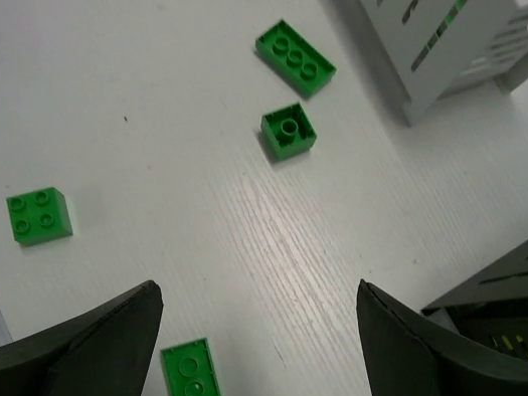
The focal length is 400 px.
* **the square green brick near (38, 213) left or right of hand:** left
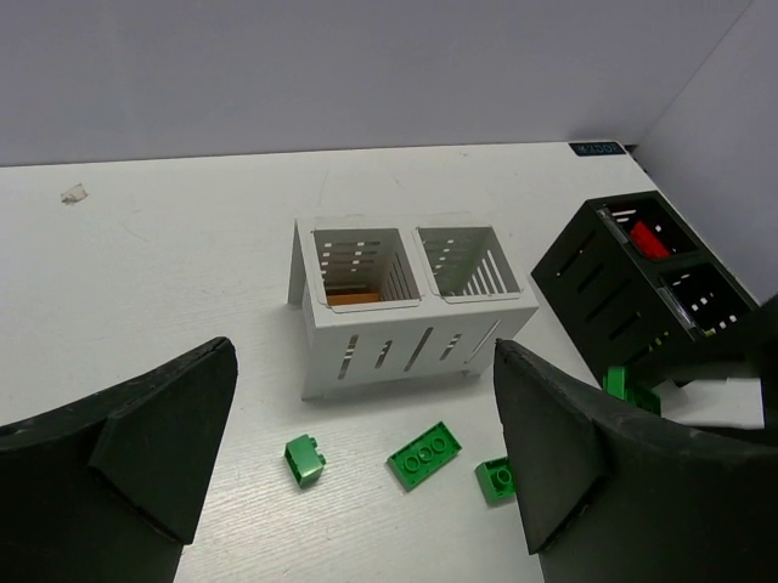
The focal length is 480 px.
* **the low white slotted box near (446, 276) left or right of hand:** right
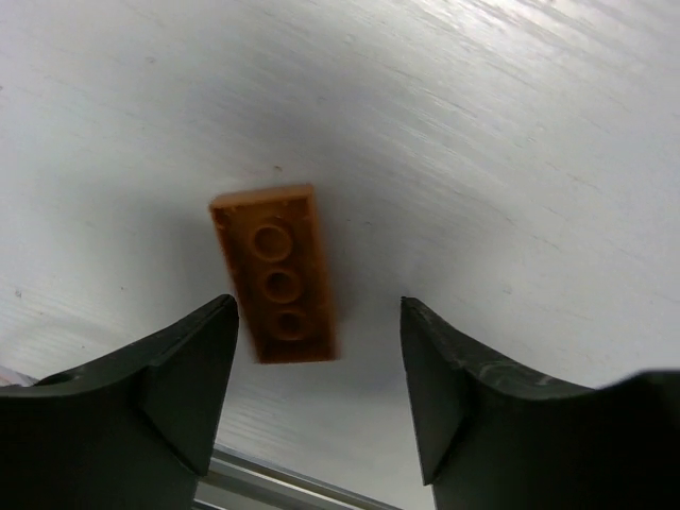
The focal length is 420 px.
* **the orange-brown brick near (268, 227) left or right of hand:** left
